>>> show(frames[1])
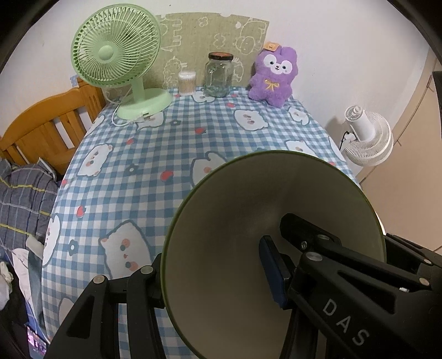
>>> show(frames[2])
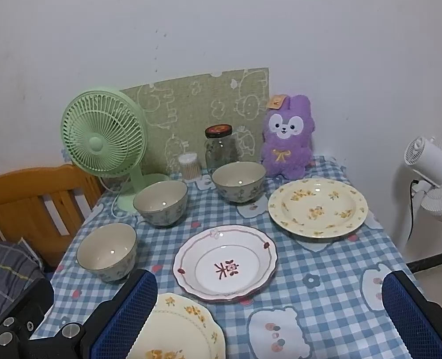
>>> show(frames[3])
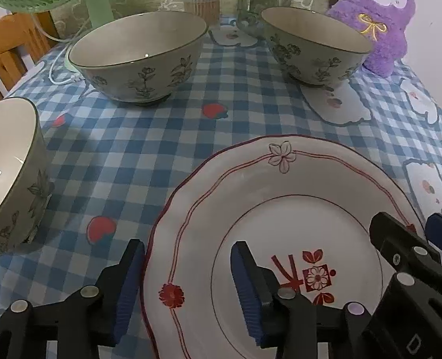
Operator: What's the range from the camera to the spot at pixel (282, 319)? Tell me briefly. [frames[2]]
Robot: Around 34.4 centimetres.
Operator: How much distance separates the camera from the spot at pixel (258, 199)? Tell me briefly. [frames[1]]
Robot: I'd say 11.0 centimetres.
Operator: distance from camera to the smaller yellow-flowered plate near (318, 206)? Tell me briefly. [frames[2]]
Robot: Maybe 55.6 centimetres.
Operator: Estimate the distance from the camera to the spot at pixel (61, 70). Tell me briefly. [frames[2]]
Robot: That's 67.2 centimetres.
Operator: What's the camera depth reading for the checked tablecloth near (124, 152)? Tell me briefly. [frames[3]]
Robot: Approximately 18.6 centimetres.
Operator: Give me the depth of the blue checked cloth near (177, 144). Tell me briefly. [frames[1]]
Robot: Its depth is about 33.0 centimetres.
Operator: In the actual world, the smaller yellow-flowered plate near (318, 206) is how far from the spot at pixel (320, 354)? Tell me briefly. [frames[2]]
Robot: I'd say 33.3 centimetres.
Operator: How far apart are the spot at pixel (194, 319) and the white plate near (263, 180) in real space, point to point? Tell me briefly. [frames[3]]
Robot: I get 9.0 centimetres.
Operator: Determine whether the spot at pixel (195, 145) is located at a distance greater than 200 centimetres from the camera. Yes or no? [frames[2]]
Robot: No.
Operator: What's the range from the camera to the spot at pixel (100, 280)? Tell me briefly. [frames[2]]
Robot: It's about 47.0 centimetres away.
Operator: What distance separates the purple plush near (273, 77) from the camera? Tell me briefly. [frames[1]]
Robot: About 39.9 centimetres from the camera.
